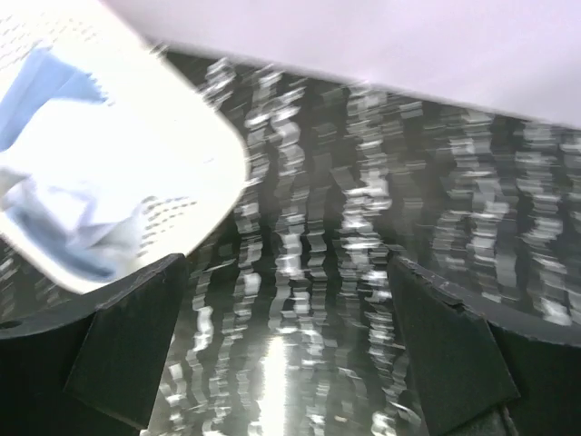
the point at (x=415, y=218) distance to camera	55.0 cm
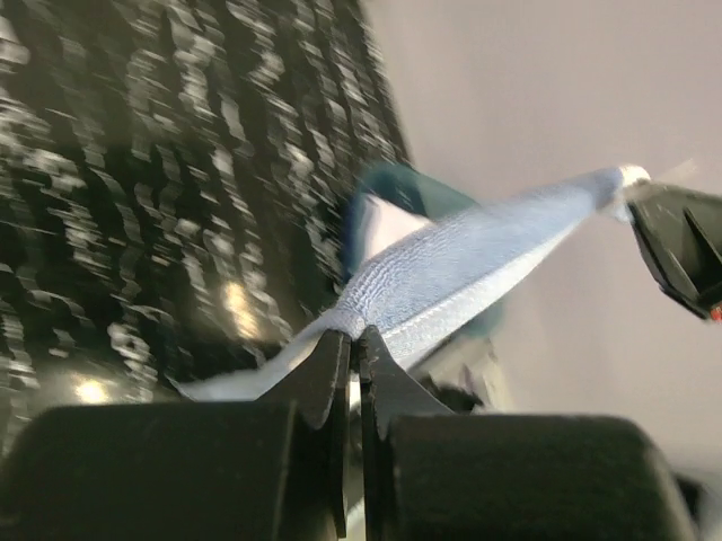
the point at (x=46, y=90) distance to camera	44.9 cm
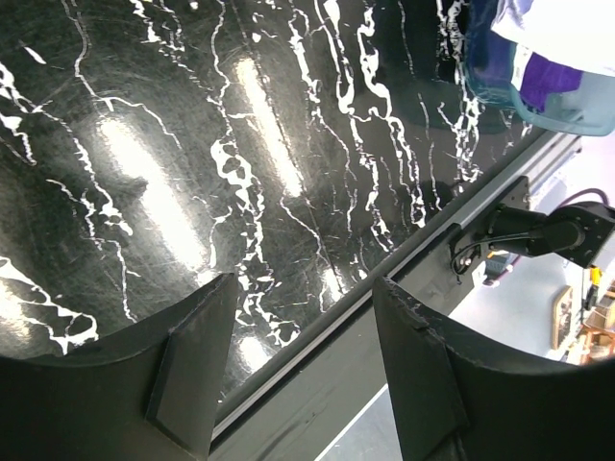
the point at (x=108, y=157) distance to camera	24.0 cm
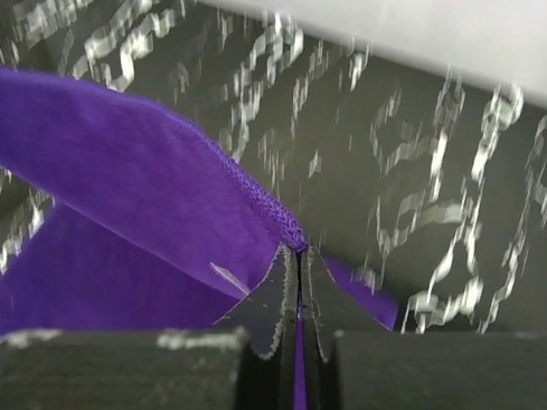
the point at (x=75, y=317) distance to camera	35.3 cm
